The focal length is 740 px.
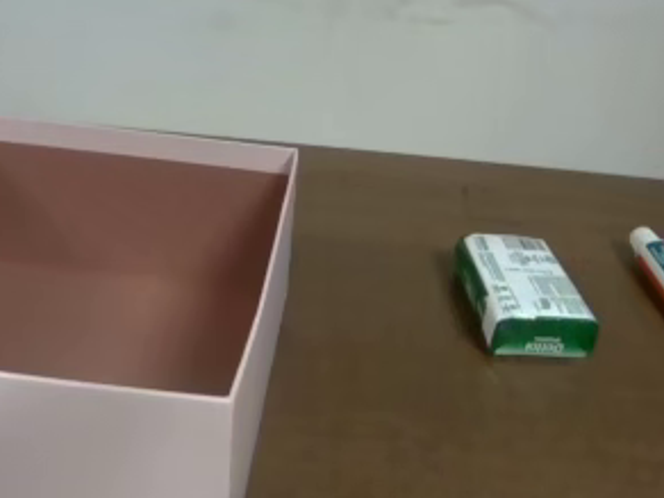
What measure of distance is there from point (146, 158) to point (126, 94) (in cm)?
25.3

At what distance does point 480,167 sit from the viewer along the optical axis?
0.624 m

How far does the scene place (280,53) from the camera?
0.590 metres

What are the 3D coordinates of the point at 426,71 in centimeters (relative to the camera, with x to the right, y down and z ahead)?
(7.5, -14.4, 59.8)

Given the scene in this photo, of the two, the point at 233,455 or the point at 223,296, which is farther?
the point at 223,296

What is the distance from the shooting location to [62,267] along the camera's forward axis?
1.397 ft

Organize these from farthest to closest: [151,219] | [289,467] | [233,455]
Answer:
1. [151,219]
2. [289,467]
3. [233,455]

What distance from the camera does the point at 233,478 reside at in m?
0.242

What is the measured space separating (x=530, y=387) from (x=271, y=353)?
0.442ft

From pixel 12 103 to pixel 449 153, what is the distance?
376 mm

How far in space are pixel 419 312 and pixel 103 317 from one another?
0.581ft

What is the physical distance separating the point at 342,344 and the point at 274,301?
3.75 inches

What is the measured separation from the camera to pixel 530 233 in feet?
1.744

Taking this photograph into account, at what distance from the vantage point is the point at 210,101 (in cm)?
61.3

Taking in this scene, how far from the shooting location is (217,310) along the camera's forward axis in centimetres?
40.8

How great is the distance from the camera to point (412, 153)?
24.98 inches

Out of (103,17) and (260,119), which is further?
(260,119)

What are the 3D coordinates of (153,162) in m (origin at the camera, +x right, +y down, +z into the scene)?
(-0.095, -0.046, 0.384)

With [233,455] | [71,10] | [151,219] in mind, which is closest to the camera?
[233,455]

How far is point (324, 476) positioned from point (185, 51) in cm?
39.2

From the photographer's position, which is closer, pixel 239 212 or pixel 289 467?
pixel 289 467

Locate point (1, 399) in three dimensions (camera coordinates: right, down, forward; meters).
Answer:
(-0.100, 0.045, 0.219)

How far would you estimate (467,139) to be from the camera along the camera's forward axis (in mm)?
629
